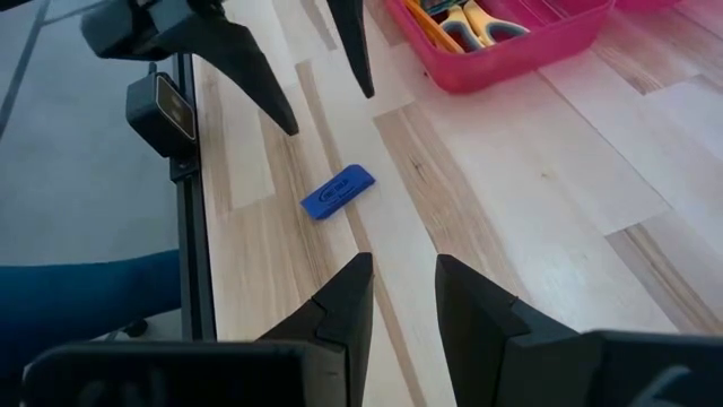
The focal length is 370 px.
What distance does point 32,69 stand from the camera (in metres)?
2.288

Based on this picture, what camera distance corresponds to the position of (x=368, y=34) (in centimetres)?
35.1

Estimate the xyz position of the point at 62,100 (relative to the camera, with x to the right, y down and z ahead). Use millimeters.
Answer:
(-1695, -586, 2019)

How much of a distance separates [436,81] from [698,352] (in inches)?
11.10

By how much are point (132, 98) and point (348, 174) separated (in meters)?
0.172

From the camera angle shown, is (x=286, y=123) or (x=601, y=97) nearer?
(x=286, y=123)

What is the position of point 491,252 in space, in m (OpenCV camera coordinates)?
(0.073, 0.027, 0.213)

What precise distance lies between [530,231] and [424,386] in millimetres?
106

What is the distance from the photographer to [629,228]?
0.205 meters

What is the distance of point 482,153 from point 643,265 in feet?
0.368

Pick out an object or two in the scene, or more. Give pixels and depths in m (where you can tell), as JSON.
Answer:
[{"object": "case", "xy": [508, 34]}, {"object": "eraser", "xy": [338, 191], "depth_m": 0.252}]

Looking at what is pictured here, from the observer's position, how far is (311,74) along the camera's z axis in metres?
0.336

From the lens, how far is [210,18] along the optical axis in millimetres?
188

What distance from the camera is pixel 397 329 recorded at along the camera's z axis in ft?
0.657

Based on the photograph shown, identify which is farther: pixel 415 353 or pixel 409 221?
pixel 409 221

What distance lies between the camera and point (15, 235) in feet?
4.950

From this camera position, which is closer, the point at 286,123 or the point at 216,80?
the point at 286,123

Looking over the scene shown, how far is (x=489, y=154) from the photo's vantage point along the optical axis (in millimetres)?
251
